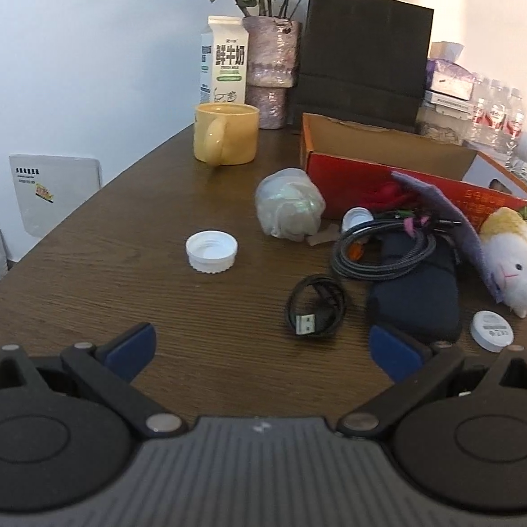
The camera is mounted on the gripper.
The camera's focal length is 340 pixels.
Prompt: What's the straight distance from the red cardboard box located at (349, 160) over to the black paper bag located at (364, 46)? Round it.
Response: 41 cm

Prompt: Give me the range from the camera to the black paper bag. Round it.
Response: 57 cm

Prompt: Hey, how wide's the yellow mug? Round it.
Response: 9 cm

